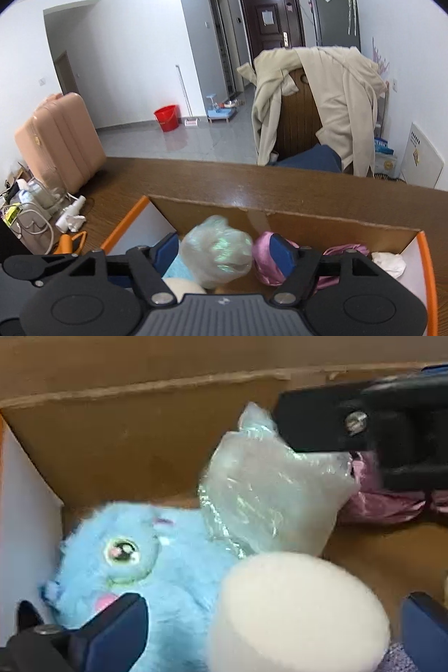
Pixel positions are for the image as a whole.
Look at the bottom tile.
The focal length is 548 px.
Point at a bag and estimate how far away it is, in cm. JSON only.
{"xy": [272, 493], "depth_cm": 20.5}
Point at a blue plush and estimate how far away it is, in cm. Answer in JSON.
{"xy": [140, 566], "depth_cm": 19.1}
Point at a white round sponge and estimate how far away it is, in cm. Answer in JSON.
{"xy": [298, 639], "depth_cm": 16.4}
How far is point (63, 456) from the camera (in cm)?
22.7
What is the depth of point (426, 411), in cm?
10.8
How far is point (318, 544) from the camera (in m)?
0.213
